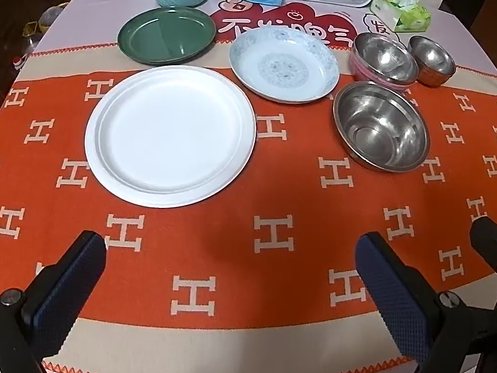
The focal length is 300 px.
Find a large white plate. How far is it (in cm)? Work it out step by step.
Pixel: (170, 136)
Endpoints: (84, 142), (256, 131)
Size in the image = sqrt((256 - 84)^2 + (142 - 131)^2) = 172 px
True size: about 23.0 cm
Depth = focal length * true size / size in the image = 300 * 23.0 / 172 = 40.1 cm
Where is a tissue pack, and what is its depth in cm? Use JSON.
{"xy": [401, 9], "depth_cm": 53.7}
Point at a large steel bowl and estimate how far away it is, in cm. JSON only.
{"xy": [380, 125], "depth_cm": 41.7}
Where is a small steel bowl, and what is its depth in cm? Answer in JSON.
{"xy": [431, 60], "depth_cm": 47.8}
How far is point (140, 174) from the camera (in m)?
0.364
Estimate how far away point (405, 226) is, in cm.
33.9
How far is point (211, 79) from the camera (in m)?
0.436
